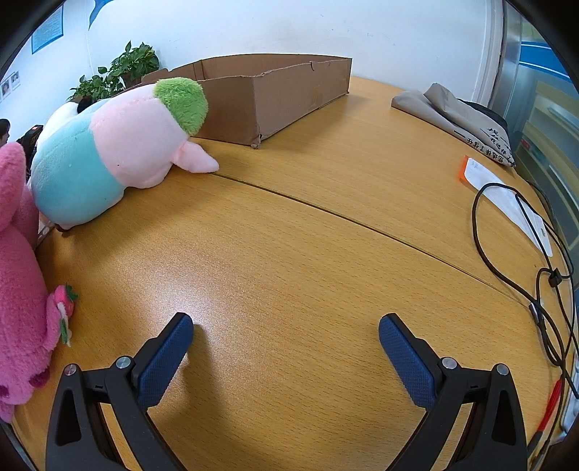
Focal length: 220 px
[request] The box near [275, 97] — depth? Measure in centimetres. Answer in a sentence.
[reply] The estimated depth of the box near [275, 97] from the camera is 19.3 centimetres.
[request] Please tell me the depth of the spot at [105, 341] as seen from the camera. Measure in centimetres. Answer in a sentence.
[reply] The z-distance from the camera to the spot at [105, 341] is 9.8 centimetres.
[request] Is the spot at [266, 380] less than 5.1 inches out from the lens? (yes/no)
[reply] yes
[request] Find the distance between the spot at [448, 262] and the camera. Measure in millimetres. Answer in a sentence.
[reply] The distance between the lens and the spot at [448, 262] is 132 millimetres.
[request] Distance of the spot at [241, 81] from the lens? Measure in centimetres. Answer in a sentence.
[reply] From where the picture was taken, the spot at [241, 81] is about 15.7 centimetres away.
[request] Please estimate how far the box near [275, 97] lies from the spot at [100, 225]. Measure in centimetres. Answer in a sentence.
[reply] The vector from the box near [275, 97] to the spot at [100, 225] has a length of 21.8 centimetres.
